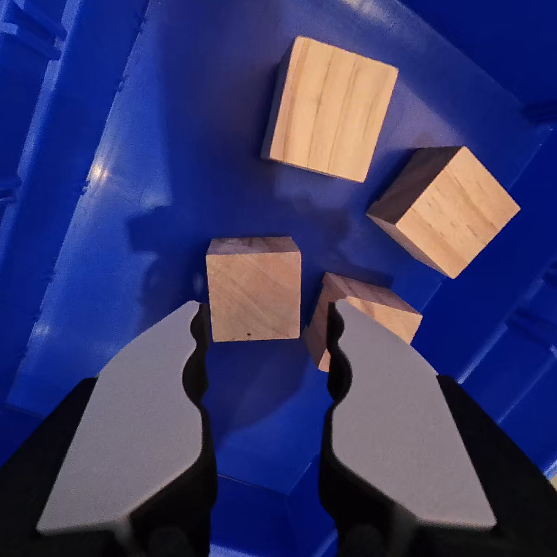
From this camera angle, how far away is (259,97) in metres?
0.178

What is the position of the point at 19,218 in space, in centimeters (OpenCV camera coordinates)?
(-9.1, -1.9, 13.6)

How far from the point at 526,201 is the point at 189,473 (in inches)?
7.79

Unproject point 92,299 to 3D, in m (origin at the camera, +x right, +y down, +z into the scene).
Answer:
(-0.095, 0.012, 0.192)

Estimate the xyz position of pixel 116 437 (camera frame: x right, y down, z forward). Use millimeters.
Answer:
(-33, 33, 73)

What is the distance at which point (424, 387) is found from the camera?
3.48 inches

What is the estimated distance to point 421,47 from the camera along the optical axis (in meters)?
0.181

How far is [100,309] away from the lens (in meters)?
0.194

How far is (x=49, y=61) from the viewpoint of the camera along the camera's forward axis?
0.396 feet

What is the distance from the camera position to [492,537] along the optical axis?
0.056 m

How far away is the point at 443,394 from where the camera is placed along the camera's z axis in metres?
0.086

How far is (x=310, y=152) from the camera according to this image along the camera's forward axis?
0.489ft

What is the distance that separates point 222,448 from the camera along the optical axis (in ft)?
0.747
